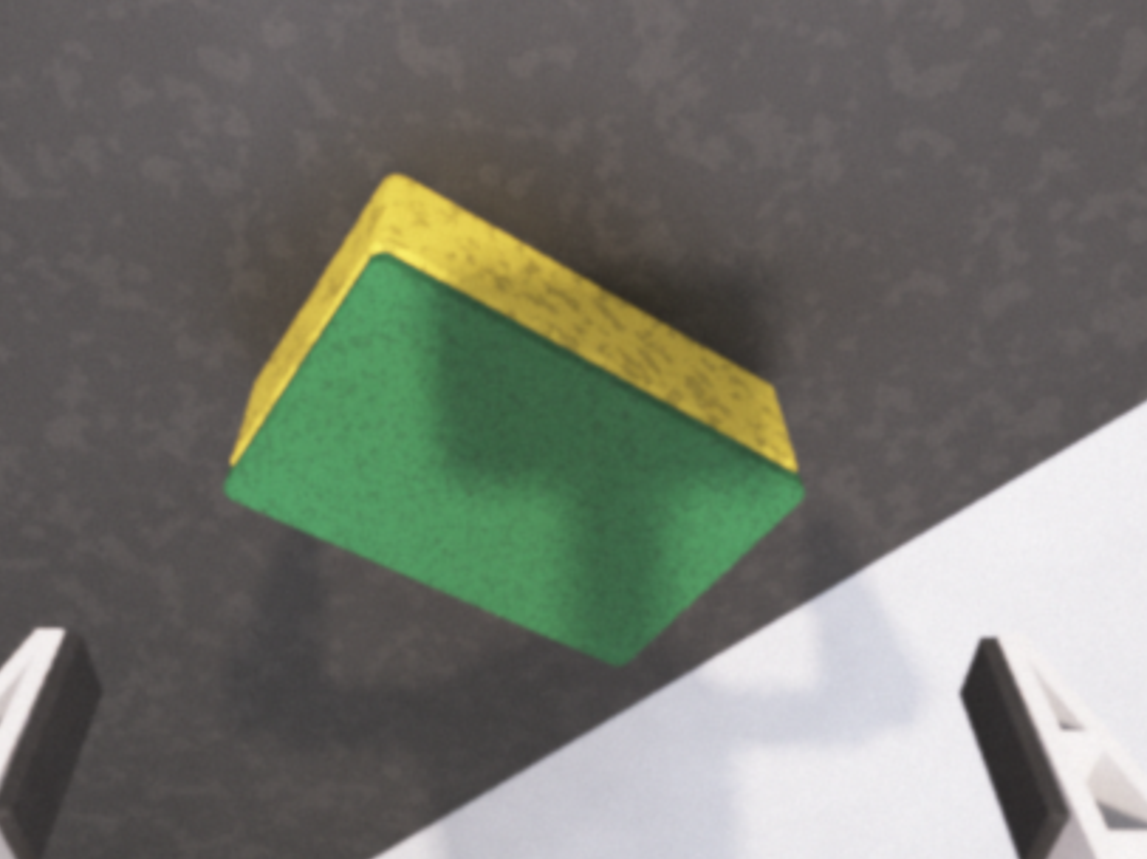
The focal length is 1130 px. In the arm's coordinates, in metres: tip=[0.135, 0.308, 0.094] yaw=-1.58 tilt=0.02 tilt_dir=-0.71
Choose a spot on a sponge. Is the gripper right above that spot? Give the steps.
Sponge: pixel (509, 433)
Going straight down, the gripper lands at: (522, 177)
Gap right in the picture ≈ -0.002 m
Gap up in the picture ≈ -0.034 m
Picture right, in the arm's axes = (cos(yaw), sin(yaw)) = (cos(-1.58), sin(-1.58)) = (-0.009, -1.000)
Picture up, in the arm's axes = (-sin(yaw), cos(yaw)) = (1.000, -0.009)
Move = gap right × picture right + gap up × picture up = -0.002 × (-0.009, -1.000) + (-0.034) × (1.000, -0.009) = (-0.034, 0.002) m
Target = tip + move = (0.135, 0.308) + (-0.034, 0.002) = (0.101, 0.310) m
Distance to move = √((-0.034)² + 0.002²) = 0.034 m
Lined up (within 0.02 m)? 0.034 ≥ 0.02, so no
